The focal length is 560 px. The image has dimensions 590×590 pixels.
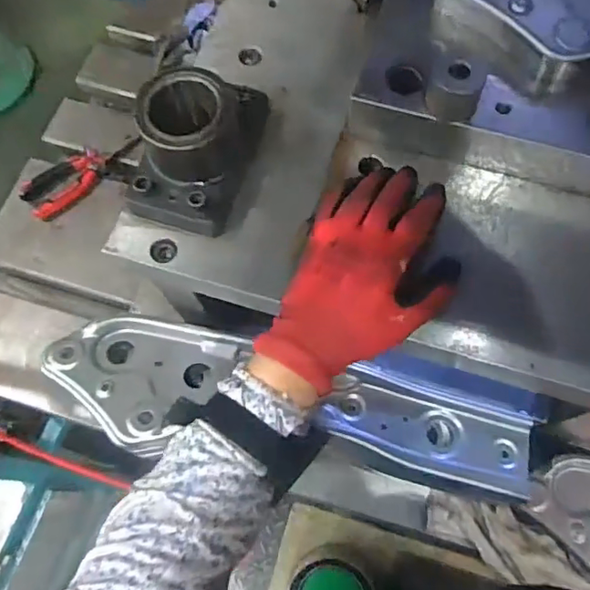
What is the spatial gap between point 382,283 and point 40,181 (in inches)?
21.72

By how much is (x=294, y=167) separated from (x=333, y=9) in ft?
0.606

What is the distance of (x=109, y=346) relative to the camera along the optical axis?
539 millimetres

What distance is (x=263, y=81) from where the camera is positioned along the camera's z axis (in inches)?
19.68

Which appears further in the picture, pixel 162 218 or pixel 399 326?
pixel 162 218

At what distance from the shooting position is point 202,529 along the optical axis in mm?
334

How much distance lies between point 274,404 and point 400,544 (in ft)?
1.074

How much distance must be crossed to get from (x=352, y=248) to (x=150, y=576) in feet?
0.757

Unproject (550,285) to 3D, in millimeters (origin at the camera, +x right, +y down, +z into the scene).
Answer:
(208, -7, 440)

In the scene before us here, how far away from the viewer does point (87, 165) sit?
73.7 cm

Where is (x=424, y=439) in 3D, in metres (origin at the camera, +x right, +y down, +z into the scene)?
(0.119, 0.133, 0.507)

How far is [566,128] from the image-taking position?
44.8 cm

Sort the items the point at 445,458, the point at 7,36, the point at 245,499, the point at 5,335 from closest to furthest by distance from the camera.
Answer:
the point at 245,499 < the point at 445,458 < the point at 5,335 < the point at 7,36

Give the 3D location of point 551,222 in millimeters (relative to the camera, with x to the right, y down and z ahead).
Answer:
(212, -60, 448)

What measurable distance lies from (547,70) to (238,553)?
419 millimetres

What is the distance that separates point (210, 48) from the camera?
1.679 feet

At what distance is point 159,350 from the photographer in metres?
0.545

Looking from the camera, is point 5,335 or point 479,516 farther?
point 5,335

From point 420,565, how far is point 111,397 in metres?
0.393

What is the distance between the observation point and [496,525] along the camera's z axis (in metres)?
0.551

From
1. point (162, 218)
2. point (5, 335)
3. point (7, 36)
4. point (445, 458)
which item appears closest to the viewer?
point (162, 218)

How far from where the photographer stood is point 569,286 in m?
0.436

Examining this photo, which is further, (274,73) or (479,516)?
(479,516)
